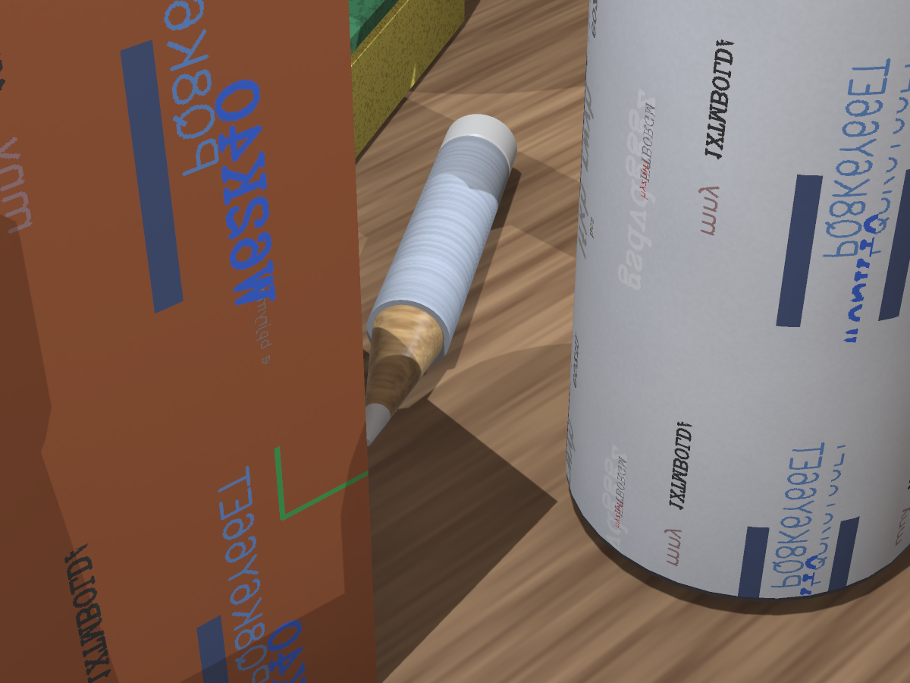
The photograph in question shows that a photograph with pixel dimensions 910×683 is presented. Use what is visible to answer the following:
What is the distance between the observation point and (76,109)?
0.624 ft

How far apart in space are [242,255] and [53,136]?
3.4cm

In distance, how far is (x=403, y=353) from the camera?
33.3 centimetres

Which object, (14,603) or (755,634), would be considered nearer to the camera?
(14,603)

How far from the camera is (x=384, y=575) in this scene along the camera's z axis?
0.304 m

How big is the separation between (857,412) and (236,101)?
0.384 ft

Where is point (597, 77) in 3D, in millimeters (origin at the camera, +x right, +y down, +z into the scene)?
(22, -40, 260)

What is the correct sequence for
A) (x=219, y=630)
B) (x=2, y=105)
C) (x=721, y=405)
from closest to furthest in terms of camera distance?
1. (x=2, y=105)
2. (x=219, y=630)
3. (x=721, y=405)

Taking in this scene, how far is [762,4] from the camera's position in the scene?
0.749 ft

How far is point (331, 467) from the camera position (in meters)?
0.249

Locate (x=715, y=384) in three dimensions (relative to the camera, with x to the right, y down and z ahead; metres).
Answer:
(0.041, 0.007, 0.268)

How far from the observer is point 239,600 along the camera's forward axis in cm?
24.9

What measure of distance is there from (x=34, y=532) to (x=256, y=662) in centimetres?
5.4

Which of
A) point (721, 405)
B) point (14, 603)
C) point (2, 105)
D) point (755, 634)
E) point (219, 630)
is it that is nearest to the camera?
point (2, 105)

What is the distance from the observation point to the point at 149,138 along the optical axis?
199 millimetres

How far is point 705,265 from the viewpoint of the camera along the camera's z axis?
0.256m

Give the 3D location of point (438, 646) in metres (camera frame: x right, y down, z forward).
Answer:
(-0.003, 0.052, 0.291)

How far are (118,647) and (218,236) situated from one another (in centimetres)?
6.3

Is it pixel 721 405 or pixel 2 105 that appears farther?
pixel 721 405

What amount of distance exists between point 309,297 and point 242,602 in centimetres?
5.0

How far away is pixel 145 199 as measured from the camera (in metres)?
0.203

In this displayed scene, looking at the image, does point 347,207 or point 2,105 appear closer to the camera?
point 2,105

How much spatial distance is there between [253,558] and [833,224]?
0.096m
